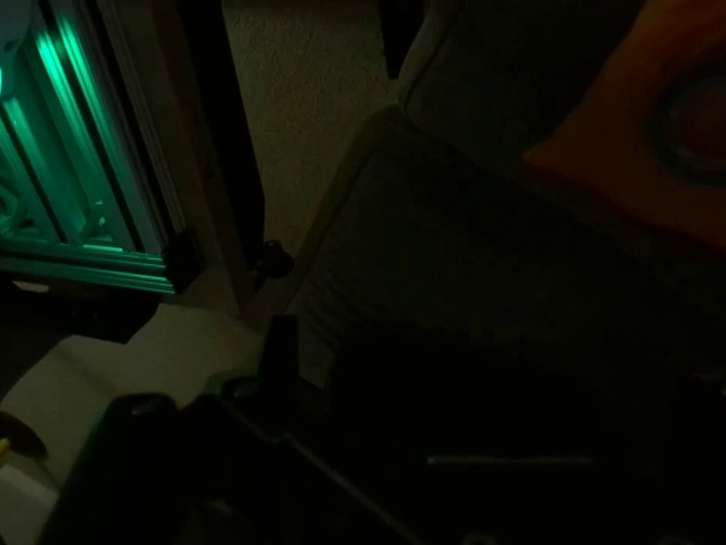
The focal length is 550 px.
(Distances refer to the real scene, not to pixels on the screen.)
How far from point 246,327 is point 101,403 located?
1080mm

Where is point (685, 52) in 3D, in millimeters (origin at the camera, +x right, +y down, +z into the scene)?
(259, -177, 458)

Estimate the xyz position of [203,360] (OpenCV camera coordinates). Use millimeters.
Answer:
(-557, 306, 1907)

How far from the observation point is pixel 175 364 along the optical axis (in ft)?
6.498

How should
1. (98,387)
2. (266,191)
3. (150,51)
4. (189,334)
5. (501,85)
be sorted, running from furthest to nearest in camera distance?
1. (98,387)
2. (189,334)
3. (266,191)
4. (501,85)
5. (150,51)

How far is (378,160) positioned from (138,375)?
172.9 cm

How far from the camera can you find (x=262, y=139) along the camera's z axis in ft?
4.199

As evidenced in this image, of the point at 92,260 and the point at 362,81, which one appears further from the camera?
the point at 362,81

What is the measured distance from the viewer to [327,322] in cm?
95.6

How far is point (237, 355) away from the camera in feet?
5.972

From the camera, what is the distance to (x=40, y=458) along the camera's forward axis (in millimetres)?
2985

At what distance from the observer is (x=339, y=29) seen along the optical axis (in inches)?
42.40

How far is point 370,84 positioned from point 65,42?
860mm

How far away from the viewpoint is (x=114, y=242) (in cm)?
41.0

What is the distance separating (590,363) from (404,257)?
0.309 m

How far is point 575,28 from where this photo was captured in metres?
0.575

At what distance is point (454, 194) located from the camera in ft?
2.375

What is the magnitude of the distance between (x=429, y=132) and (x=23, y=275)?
48.8cm

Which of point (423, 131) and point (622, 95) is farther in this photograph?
point (423, 131)

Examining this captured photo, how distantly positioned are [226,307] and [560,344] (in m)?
0.535

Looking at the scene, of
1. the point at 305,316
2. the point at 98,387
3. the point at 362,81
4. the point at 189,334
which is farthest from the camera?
the point at 98,387

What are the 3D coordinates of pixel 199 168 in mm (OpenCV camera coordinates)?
(-118, -75, 395)
